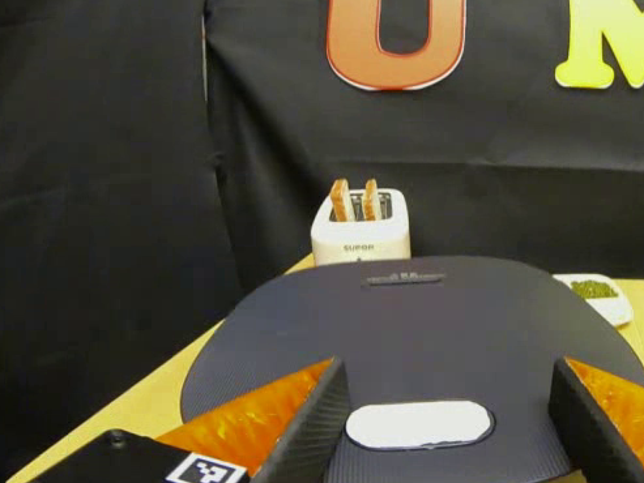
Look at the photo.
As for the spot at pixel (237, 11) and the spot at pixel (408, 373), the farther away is the spot at pixel (237, 11).
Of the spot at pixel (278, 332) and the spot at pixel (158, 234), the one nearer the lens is the spot at pixel (278, 332).
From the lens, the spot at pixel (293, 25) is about 74.5 cm away.
